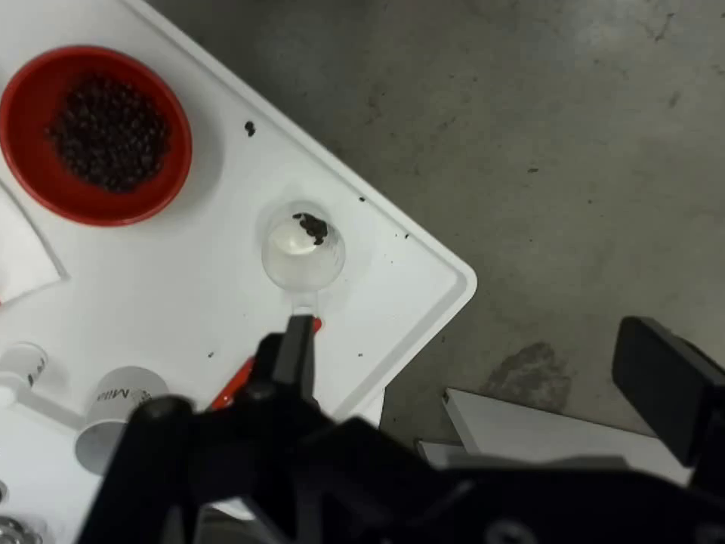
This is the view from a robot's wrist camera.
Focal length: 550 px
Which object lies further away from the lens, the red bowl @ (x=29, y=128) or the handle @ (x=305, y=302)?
handle
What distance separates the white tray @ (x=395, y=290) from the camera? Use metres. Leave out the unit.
0.660
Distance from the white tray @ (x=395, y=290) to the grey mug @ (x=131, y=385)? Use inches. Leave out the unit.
12.4
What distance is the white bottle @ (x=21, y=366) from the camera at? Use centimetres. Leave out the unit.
57.5
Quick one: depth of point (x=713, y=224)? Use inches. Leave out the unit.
62.4
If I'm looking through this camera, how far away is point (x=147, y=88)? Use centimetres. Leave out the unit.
51.9
